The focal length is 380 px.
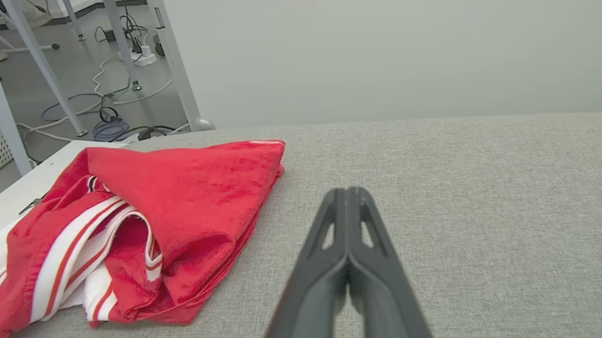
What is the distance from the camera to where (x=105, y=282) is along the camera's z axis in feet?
0.904

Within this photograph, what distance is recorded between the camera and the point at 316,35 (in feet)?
2.076

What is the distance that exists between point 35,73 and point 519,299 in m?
2.296

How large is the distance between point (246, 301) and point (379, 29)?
19.58 inches

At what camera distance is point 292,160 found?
0.397 metres

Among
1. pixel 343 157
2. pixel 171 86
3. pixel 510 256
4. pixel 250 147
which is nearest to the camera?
pixel 510 256

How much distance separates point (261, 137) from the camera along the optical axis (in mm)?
460

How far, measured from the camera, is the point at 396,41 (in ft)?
2.016

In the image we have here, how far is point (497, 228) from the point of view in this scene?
11.04 inches

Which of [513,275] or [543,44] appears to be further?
[543,44]

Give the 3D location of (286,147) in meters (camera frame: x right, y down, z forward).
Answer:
(-0.016, -0.025, 0.424)

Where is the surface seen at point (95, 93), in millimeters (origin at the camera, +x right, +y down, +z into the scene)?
(-846, -313, 1624)

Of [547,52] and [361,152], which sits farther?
[547,52]

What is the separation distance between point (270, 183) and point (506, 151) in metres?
0.235

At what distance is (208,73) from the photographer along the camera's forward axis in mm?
711

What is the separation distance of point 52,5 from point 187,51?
93.47 inches

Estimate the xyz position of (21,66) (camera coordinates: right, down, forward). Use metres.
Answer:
(-1.466, -0.540, 2.069)

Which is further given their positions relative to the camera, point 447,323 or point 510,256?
point 510,256

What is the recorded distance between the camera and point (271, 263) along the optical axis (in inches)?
11.32

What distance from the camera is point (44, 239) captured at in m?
0.272

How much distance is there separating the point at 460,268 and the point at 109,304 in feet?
0.794

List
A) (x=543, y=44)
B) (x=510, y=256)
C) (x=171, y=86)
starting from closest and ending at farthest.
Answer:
(x=510, y=256), (x=543, y=44), (x=171, y=86)

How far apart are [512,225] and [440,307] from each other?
9.6cm
